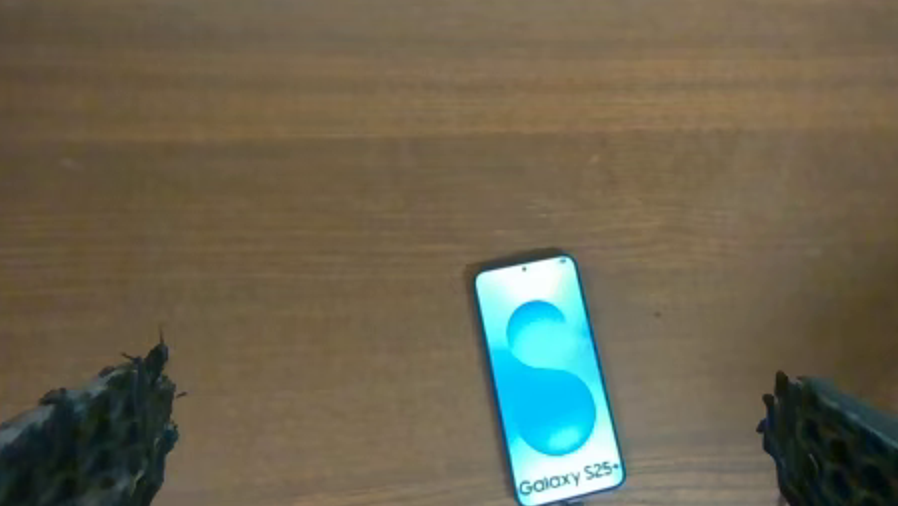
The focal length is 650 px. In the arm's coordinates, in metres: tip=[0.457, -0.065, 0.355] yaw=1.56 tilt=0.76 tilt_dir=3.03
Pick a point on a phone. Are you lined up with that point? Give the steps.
Phone: pixel (533, 313)
Going straight down, the gripper lands at: (426, 381)
Gap right in the image ≈ 0.072 m
Gap up in the image ≈ 0.047 m
Image right, in the arm's axes = (cos(yaw), sin(yaw)) = (cos(1.56), sin(1.56)) = (0.011, 1.000)
Image up, in the arm's axes = (-sin(yaw), cos(yaw)) = (-1.000, 0.011)
Move = gap right × image right + gap up × image up = 0.072 × (0.011, 1.000) + 0.047 × (-1.000, 0.011) = (-0.046, 0.073) m
Goal = tip + move = (0.457, -0.065) + (-0.046, 0.073) = (0.411, 0.008) m
Distance to move = √((-0.046)² + 0.073²) = 0.086 m
Lined up (within 0.02 m)? 0.086 ≥ 0.02, so no
